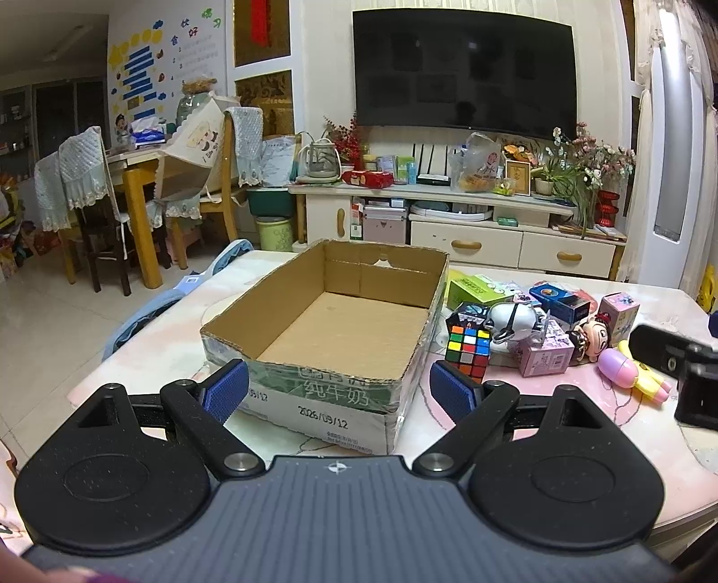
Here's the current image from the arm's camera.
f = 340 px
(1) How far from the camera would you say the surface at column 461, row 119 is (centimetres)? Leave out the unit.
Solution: 139
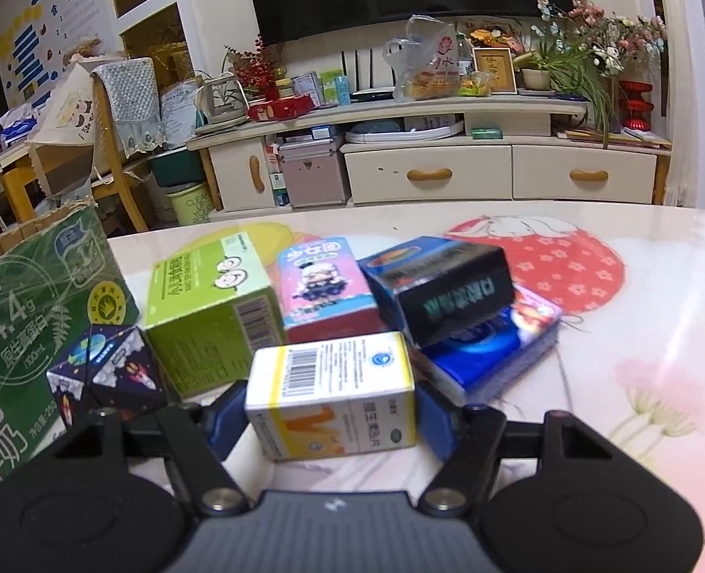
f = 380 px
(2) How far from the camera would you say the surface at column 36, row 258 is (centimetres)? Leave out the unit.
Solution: 16
